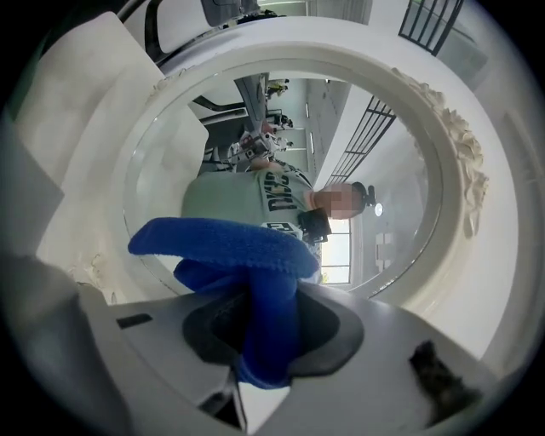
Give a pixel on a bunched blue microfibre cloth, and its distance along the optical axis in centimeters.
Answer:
[223, 245], 7.9 centimeters

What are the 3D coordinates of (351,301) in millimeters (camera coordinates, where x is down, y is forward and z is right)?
(49, 62, 45)

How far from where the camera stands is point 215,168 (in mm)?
1469

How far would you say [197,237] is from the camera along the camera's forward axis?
0.079 meters

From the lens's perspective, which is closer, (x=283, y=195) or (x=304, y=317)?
(x=304, y=317)

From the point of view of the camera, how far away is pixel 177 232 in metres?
0.081

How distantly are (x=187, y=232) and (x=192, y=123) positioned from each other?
80.2 cm

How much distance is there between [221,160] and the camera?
1336 mm

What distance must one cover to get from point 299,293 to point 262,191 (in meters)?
0.577

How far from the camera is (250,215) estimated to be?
1.938ft

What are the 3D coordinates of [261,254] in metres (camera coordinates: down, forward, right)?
(0.023, 0.081, -0.008)

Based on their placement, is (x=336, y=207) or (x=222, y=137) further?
(x=222, y=137)

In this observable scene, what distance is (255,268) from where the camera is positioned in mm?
82

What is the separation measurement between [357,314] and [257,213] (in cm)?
56.0

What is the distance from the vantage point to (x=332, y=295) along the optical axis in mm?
72

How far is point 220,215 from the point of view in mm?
592

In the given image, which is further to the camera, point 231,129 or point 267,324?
point 231,129
